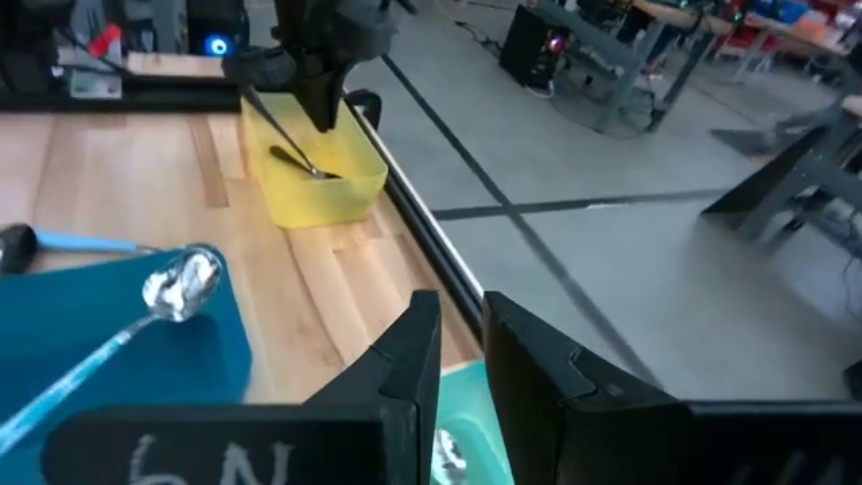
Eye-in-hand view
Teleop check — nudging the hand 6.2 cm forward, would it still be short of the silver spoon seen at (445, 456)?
Yep.
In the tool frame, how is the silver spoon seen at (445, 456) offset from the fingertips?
0.1 cm to the right, 19.9 cm down, 14.5 cm forward.
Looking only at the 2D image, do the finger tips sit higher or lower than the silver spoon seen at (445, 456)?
Higher.
